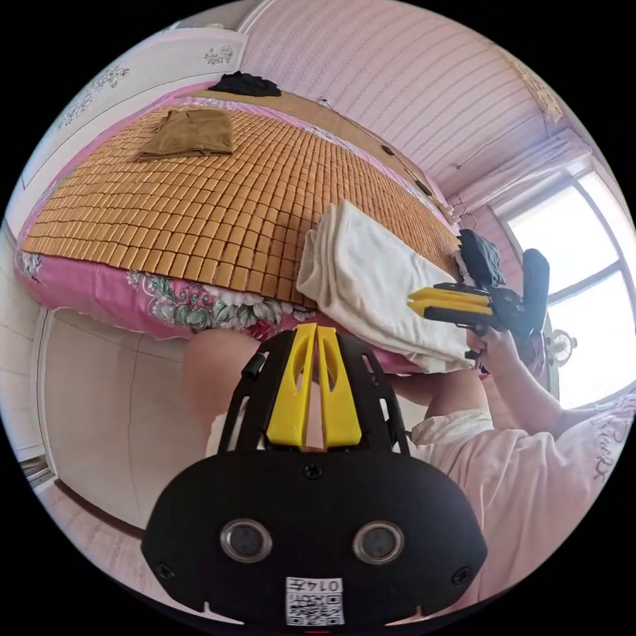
* **nearer of the spot at (249, 220) and the spot at (408, 195):** The spot at (249, 220)
* **more remote of the spot at (321, 284) and the spot at (273, 191):** The spot at (273, 191)
* **camera-to-spot at (423, 254) distance:** 64.8 cm
* **est. distance the spot at (174, 408) to the spot at (273, 191):** 81.5 cm
* **measured depth of the spot at (250, 179):** 33.7 cm
* **the spot at (174, 408) depth from viewpoint:** 55.4 cm
